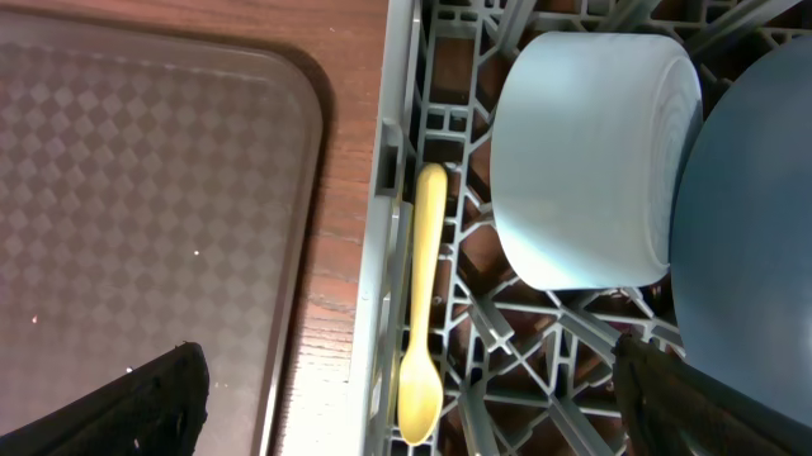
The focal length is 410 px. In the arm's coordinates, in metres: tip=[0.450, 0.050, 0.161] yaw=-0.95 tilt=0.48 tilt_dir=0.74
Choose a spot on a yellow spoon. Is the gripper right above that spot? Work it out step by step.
Yellow spoon: at (419, 386)
Where the gripper would land: (419, 297)
Offset right in the image ≈ 0.000 m
Offset up in the image ≈ -0.052 m
Image right, in the arm's axes = (cos(yaw), sin(yaw)) = (cos(-0.95), sin(-0.95)) = (0.582, -0.813)
Image up, in the arm's axes = (-sin(yaw), cos(yaw)) = (0.813, 0.582)
Move = offset right × image right + offset up × image up = 0.000 × (0.582, -0.813) + (-0.052) × (0.813, 0.582) = (-0.042, -0.030) m
Target = tip + move = (0.450, 0.050) + (-0.042, -0.030) = (0.408, 0.020) m
Distance to move = √((-0.042)² + (-0.030)²) = 0.052 m
Lined up (within 0.02 m)? 0.052 ≥ 0.02, so no
